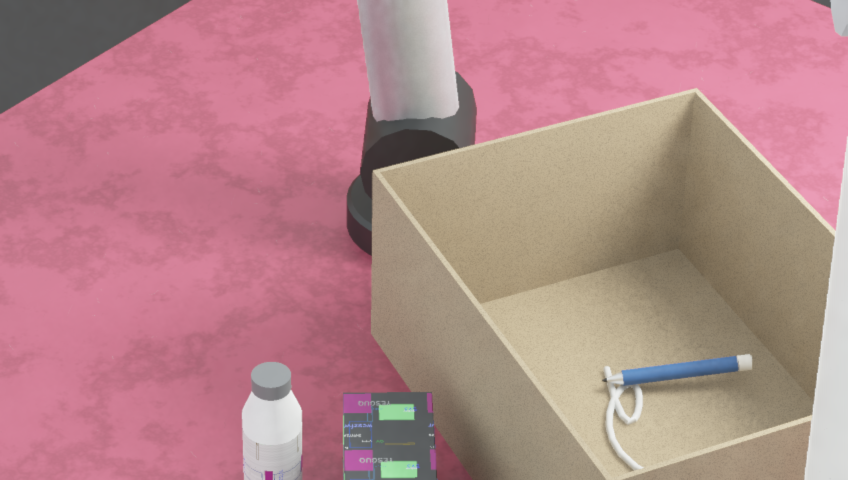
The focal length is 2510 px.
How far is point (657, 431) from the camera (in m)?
2.02
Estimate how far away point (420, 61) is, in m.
2.09
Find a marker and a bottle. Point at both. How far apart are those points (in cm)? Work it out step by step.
Marker: pixel (682, 370), depth ≈ 205.2 cm
Bottle: pixel (272, 426), depth ≈ 188.6 cm
Gap across the image ≈ 32.7 cm
Depth gap = 205.2 − 188.6 = 16.6 cm
Distance = √(gap across the image² + depth gap²) = √(32.7² + 16.6²) = 36.7 cm
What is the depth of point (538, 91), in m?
2.41
